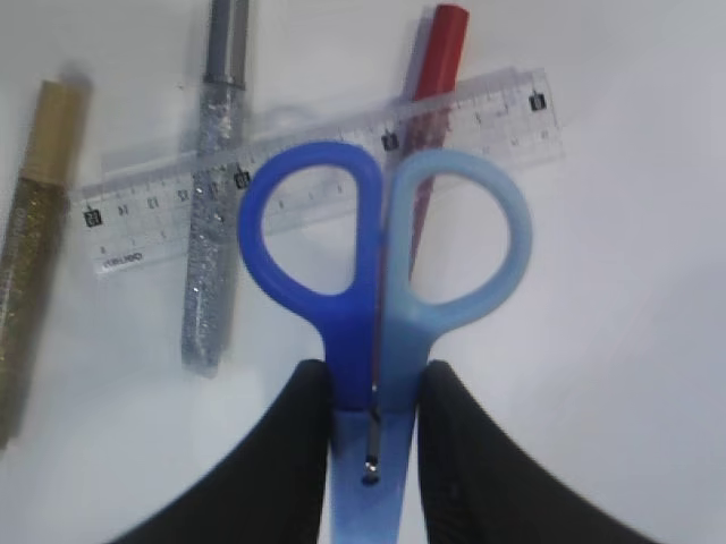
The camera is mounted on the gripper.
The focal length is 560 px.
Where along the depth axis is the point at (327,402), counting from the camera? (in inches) 4.2 in
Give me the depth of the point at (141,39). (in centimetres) 19.1 cm
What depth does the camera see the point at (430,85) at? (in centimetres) 18.6 cm
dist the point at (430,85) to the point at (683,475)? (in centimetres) 17.2 cm
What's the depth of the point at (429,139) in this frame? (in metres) 0.189 m
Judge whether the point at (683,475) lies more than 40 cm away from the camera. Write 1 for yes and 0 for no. 0
